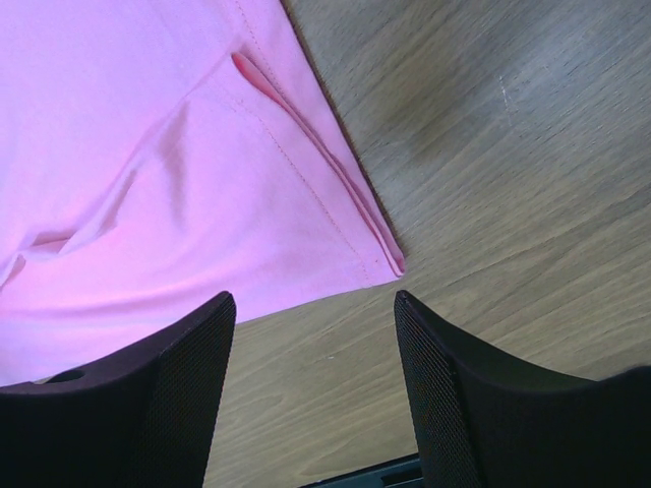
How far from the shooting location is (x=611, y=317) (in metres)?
0.214

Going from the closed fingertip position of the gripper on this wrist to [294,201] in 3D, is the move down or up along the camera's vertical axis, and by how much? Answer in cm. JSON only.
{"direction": "up", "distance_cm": 4.3}

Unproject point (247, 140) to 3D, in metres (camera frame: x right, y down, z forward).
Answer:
(-0.040, -0.052, 0.195)

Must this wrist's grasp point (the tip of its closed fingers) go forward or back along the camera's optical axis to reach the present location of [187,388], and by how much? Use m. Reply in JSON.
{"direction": "back", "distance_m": 0.049}

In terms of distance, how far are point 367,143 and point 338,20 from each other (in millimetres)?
53

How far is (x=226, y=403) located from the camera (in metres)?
0.342

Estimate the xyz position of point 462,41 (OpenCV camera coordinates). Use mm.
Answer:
(53, -80, 155)

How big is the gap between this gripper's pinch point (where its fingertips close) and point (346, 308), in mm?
104

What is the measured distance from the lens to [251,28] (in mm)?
166

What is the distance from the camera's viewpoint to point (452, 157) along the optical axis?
0.182 m

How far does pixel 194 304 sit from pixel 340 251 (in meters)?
0.119

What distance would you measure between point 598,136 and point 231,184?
0.561 ft

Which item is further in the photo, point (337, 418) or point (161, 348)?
point (337, 418)

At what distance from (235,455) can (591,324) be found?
33.9cm

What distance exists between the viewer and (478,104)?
0.548ft

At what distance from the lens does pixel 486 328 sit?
23.6 cm

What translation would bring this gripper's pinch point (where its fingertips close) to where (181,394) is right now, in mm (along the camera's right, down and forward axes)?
(-30, 17, -53)

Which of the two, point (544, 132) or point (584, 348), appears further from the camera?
point (584, 348)

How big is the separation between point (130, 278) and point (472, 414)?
0.259m

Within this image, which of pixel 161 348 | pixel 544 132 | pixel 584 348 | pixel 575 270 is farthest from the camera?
pixel 584 348

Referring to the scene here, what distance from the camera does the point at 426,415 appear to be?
0.102 meters

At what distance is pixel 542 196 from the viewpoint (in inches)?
7.23

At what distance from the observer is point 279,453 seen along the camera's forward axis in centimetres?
37.4

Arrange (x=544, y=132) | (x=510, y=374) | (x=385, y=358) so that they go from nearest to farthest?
(x=510, y=374) < (x=544, y=132) < (x=385, y=358)

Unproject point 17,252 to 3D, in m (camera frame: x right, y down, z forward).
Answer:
(-0.223, 0.005, 0.283)

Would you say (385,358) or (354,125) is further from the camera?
(385,358)

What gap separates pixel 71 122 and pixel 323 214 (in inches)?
5.68
